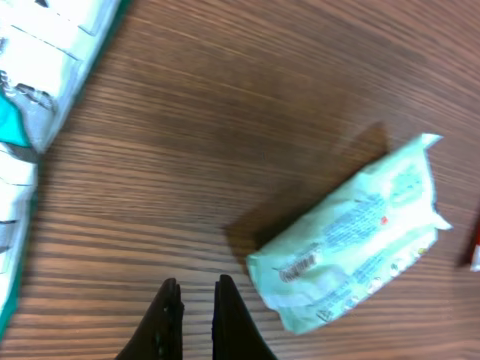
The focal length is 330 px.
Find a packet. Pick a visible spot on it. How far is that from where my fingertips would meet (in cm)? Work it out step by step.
Where the fingertips would meet: pixel (195, 296), depth ~ 9.5 cm
Packet: pixel (359, 239), depth ~ 18.5 cm
Forward = object depth - fingertip depth = 18.5 - 9.5 = 9.0 cm
Right of the fingertips ~ 9.3 cm
Down from the fingertips ~ 0.0 cm
Straight-line distance = sqrt(forward**2 + right**2 + down**2) = sqrt(9.0**2 + 9.3**2 + 0.0**2) = 12.9 cm
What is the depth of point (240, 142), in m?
0.162
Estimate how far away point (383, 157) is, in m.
0.201
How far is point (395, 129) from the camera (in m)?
0.196
